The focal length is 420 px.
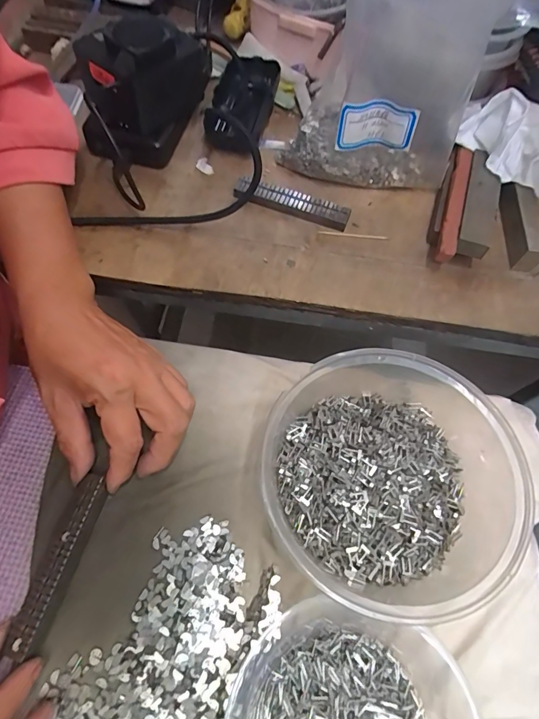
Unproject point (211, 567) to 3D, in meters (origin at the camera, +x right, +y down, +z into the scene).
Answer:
(-0.035, 0.126, 0.253)

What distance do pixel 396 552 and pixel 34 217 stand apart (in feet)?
0.989

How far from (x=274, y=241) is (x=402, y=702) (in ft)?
1.010

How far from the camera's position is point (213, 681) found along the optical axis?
0.748 feet

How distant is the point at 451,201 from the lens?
343 millimetres

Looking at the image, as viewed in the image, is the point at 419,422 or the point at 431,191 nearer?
the point at 419,422

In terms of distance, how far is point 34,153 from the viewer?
0.901 ft

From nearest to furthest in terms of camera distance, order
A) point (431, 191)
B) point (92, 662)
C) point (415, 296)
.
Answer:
1. point (92, 662)
2. point (415, 296)
3. point (431, 191)

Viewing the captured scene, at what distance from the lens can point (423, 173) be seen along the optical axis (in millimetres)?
374

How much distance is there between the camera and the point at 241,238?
1.113ft

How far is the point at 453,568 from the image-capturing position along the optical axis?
0.780 ft

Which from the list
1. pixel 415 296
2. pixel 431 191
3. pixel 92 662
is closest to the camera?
pixel 92 662

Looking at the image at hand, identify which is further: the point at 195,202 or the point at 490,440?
the point at 195,202

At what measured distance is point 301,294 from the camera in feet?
1.044

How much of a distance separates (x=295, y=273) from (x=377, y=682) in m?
0.266

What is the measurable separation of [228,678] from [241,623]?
0.026 meters

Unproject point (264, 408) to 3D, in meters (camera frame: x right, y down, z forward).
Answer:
(-0.003, 0.035, 0.298)

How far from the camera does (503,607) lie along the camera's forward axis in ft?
0.864

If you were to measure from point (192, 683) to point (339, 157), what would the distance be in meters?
0.381

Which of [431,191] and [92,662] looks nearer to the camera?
[92,662]

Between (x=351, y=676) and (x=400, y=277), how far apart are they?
0.269 m

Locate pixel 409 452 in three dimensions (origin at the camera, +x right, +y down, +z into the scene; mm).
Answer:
(84, 56, 250)

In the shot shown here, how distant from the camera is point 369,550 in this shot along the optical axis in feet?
0.748
